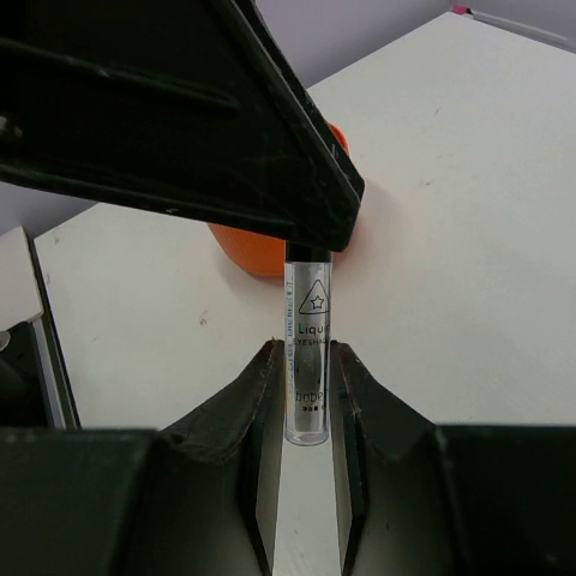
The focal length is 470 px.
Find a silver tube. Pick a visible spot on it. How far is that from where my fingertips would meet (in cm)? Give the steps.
Where the fingertips would meet: pixel (306, 352), depth: about 14.9 cm
Silver tube: pixel (306, 279), depth: about 13.5 cm
Forward = object depth - fingertip depth = 13.5 - 14.9 = -1.4 cm
Right of the fingertips: about 0.0 cm
Down from the fingertips: about -2.3 cm
Straight-line distance = sqrt(forward^2 + right^2 + down^2) = sqrt((-1.4)^2 + 0.0^2 + (-2.3)^2) = 2.7 cm
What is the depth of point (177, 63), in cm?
9.5
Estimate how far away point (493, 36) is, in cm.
65.7
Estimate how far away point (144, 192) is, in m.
0.103
